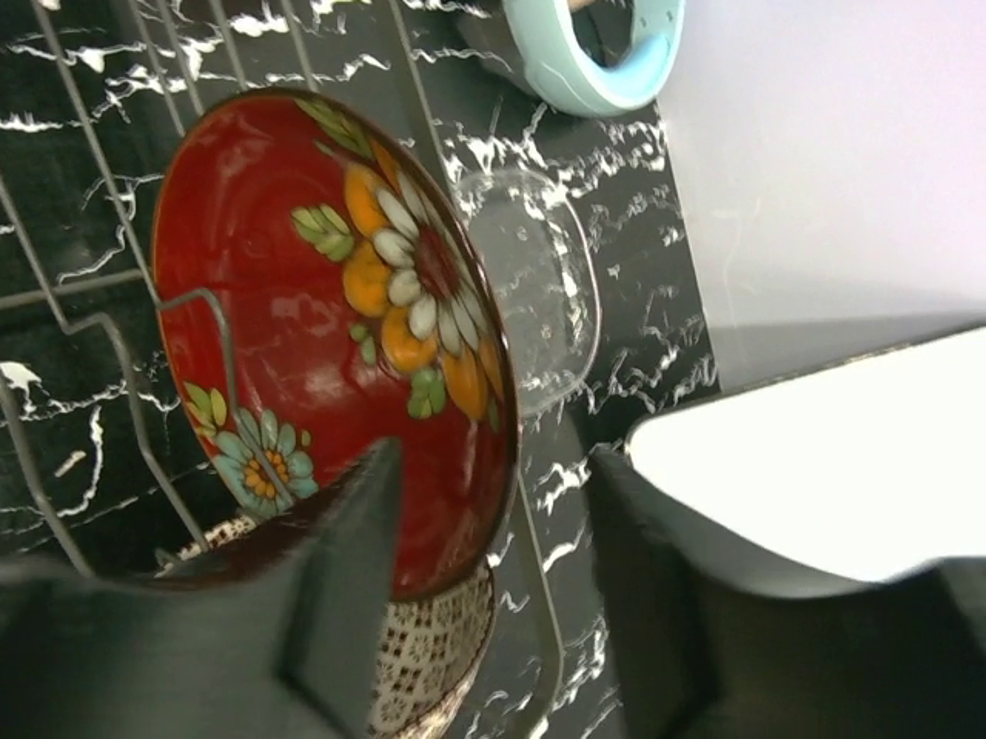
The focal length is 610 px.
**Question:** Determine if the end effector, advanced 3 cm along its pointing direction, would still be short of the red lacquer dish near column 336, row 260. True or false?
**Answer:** true

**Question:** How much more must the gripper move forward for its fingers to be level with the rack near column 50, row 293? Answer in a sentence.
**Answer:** I'd say 7.7 cm.

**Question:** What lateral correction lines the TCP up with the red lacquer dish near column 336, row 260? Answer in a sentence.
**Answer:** It comes to 4.5 cm left.

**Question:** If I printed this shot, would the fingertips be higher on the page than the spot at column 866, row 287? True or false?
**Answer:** False.

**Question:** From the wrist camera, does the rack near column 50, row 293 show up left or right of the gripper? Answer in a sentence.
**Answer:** The answer is left.

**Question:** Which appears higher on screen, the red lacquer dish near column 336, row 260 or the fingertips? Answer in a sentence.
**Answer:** The red lacquer dish near column 336, row 260 is higher in the camera image.

